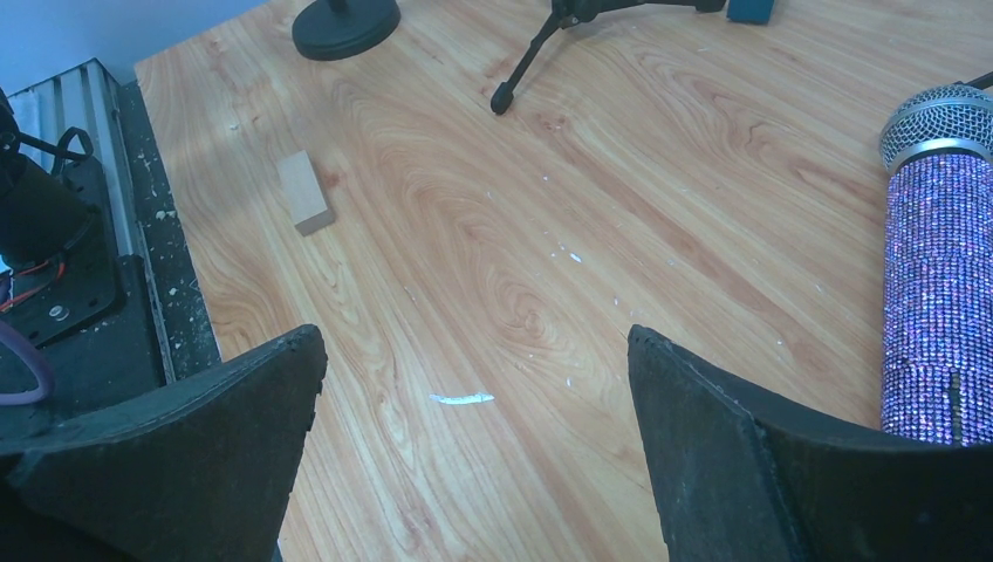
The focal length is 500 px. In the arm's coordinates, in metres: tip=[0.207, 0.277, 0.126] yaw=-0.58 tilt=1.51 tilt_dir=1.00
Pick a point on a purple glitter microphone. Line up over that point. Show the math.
Purple glitter microphone: pixel (936, 143)
Where the gripper would land: (522, 457)
Error right in the picture ≈ 0.220 m
Error up in the picture ≈ 0.129 m
Picture right, in the arm's axes = (cos(yaw), sin(yaw)) = (cos(-0.58), sin(-0.58)) = (0.836, -0.548)
Picture up, in the arm's axes = (-sin(yaw), cos(yaw)) = (0.548, 0.836)
Move = error right * picture right + error up * picture up = 0.220 * (0.836, -0.548) + 0.129 * (0.548, 0.836) = (0.255, -0.013) m
Goal = tip + move = (0.207, 0.277) + (0.255, -0.013) = (0.462, 0.264) m
Length of the move = sqrt(0.255^2 + (-0.013)^2) = 0.255 m
Lined up before moving (within 0.02 m)? 0.255 >= 0.02, so no
